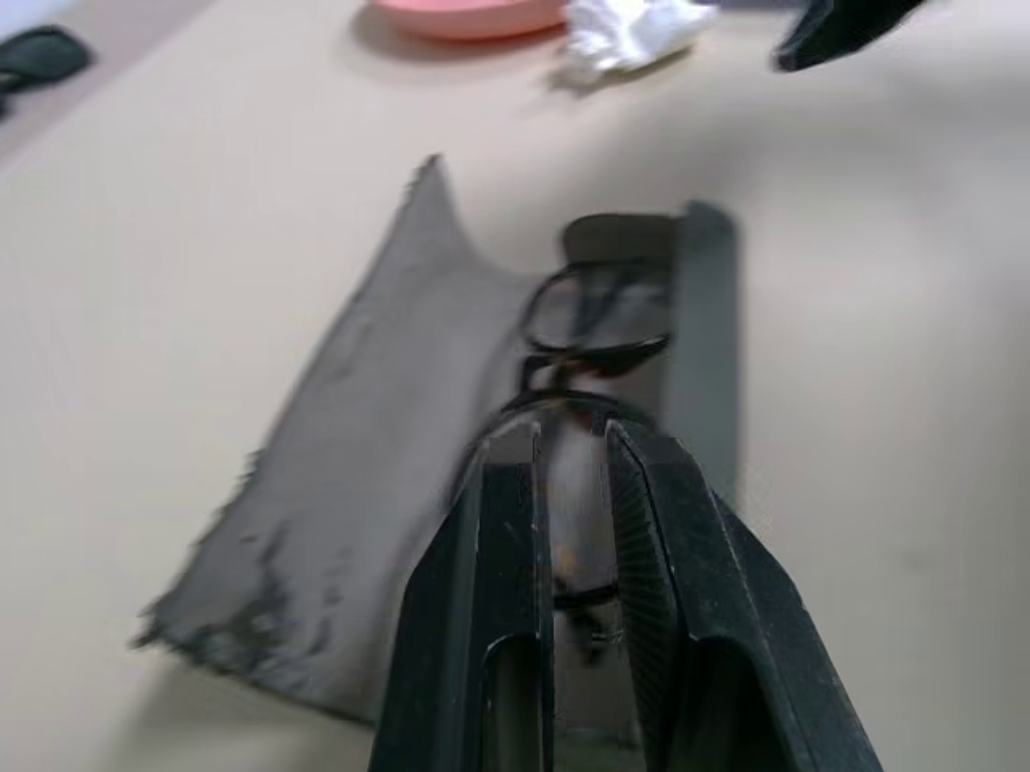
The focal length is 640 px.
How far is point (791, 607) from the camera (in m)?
0.06
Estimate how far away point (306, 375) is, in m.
0.20
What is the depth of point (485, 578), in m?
0.07
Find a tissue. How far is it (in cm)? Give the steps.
Pixel: (613, 32)
Edge pixels: (567, 42), (691, 42)
Size in pixels = 691 − 567 = 124 px
True size ≈ 6.1 cm
Depth = focal length × true size ÷ size in pixels = 640 × 6.1 ÷ 124 = 31.5 cm
